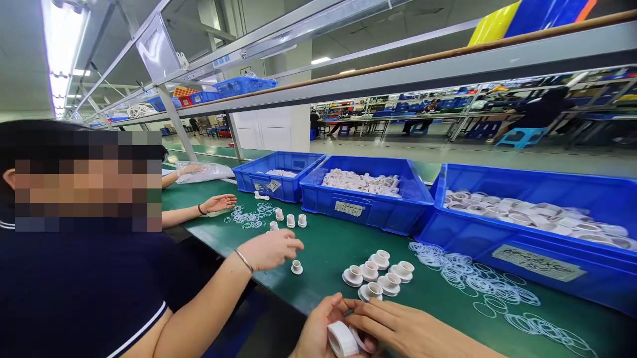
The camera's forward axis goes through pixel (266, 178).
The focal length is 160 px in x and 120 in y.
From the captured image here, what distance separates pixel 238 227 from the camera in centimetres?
59.8

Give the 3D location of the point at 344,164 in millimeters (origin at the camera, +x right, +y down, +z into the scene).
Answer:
(454, -110, 902)

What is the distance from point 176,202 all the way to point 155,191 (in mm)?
472

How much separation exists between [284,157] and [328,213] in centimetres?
64.8

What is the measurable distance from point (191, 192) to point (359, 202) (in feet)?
2.827

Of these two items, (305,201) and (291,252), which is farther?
(305,201)

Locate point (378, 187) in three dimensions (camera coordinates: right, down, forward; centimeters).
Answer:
(53.3, 5.7, 73.9)

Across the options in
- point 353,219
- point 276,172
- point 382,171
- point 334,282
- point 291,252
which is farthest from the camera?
point 276,172

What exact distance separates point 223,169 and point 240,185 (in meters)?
0.316

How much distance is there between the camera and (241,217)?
64.3 cm

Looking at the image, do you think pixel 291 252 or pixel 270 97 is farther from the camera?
pixel 270 97

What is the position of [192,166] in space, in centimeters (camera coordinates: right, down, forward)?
(-47.6, -9.8, 100.4)

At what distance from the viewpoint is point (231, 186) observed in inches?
39.09

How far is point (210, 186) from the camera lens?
3.359ft

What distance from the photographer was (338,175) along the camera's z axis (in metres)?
0.820

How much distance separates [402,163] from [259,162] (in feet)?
2.351

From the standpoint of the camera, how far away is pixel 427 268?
1.263 ft

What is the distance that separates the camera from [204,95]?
77.2 cm

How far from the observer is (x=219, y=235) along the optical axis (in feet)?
1.859

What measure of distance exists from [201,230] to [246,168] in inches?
17.71

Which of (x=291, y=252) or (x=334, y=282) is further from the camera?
(x=334, y=282)

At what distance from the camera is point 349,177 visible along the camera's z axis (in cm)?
79.8

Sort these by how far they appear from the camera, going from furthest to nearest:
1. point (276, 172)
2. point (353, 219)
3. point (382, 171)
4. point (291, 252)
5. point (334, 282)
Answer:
point (276, 172), point (382, 171), point (353, 219), point (334, 282), point (291, 252)
